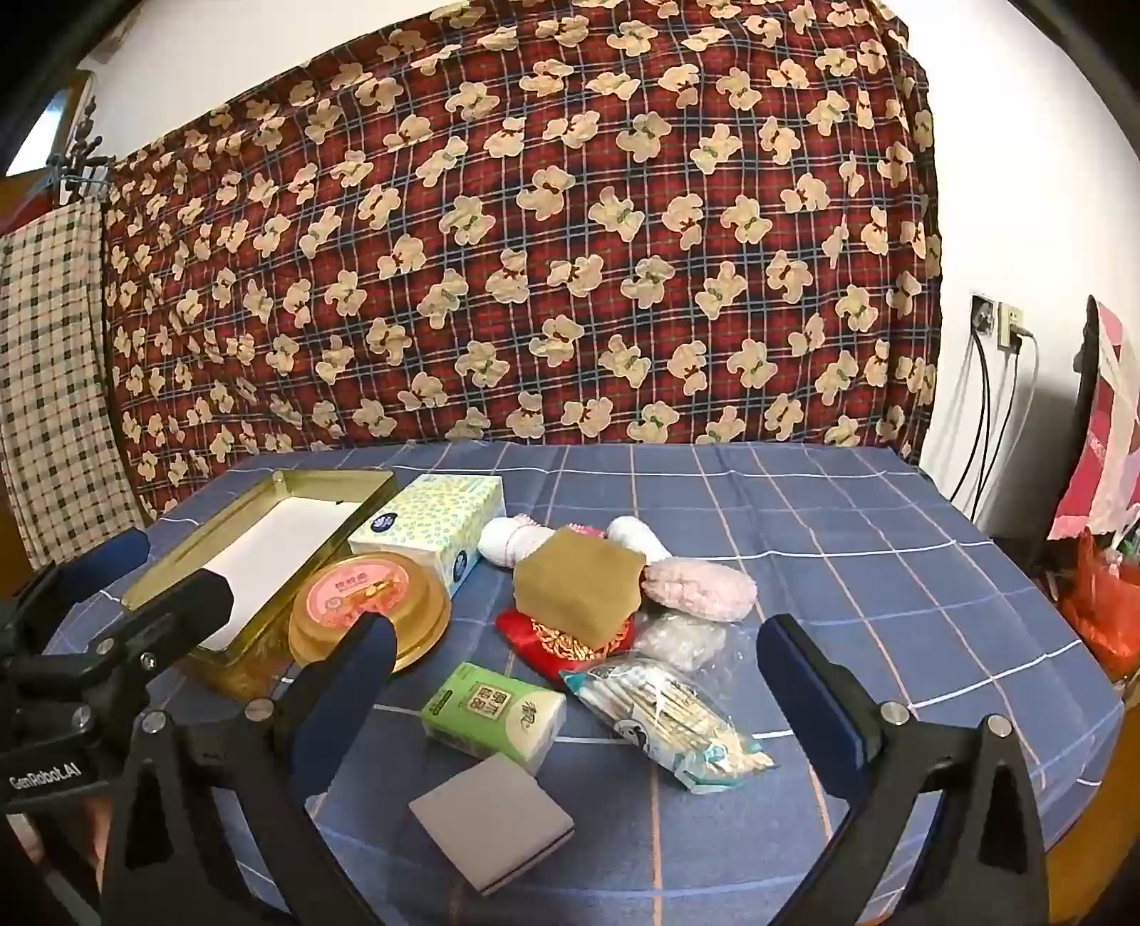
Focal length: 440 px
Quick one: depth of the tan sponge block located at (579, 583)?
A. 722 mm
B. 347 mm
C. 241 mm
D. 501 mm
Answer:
C
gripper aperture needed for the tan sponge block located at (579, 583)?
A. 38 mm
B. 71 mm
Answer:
B
